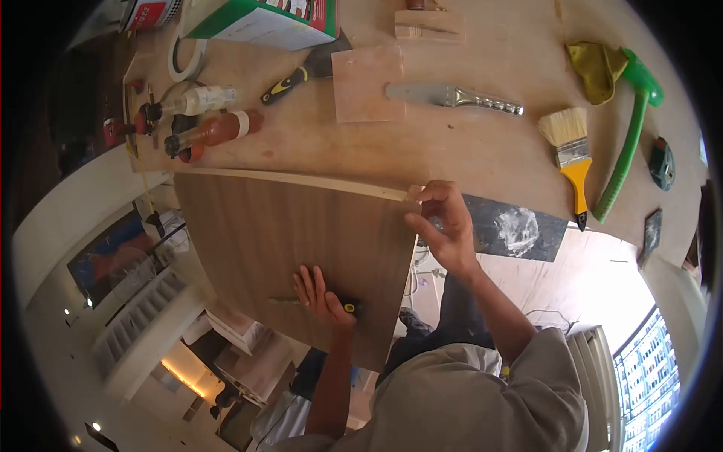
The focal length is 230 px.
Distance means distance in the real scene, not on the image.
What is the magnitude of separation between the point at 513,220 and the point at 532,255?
0.556ft

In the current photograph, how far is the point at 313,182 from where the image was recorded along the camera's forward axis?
14.56 inches

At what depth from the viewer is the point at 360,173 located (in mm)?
409

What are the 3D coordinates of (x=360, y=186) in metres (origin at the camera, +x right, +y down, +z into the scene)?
(-0.008, -0.080, 0.359)

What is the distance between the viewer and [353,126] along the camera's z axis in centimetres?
35.8

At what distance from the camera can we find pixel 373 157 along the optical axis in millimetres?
383

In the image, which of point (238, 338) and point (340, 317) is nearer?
point (340, 317)

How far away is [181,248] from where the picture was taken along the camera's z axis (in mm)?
2094

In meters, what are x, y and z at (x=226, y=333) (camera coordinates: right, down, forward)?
(-1.489, 1.027, 2.000)

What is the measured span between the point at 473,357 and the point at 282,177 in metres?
0.568

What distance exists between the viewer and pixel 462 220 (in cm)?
29.8

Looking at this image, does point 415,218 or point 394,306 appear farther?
point 394,306

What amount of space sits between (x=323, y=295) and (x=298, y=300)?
0.381ft

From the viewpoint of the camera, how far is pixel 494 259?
1202 mm

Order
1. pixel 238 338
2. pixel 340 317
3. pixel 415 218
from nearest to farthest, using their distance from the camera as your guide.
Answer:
pixel 415 218 < pixel 340 317 < pixel 238 338

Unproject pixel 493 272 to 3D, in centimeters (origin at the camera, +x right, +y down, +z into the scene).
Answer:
(77.8, 21.1, 124.0)

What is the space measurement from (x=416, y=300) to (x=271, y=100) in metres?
1.478

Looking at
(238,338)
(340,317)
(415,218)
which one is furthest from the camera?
(238,338)

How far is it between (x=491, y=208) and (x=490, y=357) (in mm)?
450

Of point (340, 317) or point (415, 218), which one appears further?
point (340, 317)

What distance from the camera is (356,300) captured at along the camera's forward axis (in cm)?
48.5

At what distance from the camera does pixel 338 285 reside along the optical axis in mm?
480

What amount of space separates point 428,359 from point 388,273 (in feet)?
0.952
